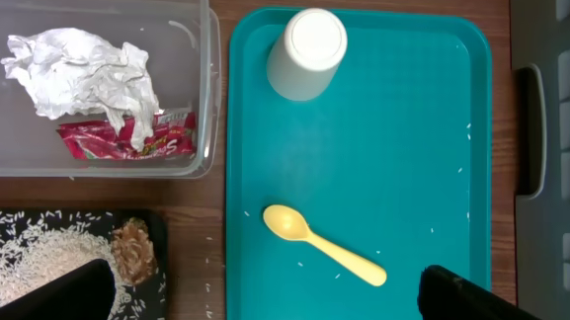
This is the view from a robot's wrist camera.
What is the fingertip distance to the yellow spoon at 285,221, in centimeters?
~25.7 cm

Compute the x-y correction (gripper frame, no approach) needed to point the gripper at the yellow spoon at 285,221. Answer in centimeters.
Right by 1.9 cm, then down by 13.8 cm

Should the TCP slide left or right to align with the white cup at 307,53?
Right

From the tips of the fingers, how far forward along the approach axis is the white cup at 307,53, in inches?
~8.7 in

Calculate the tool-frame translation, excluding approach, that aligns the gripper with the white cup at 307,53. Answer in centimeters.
Right by 3.5 cm, then up by 3.6 cm

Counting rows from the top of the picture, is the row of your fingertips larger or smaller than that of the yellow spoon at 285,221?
Larger

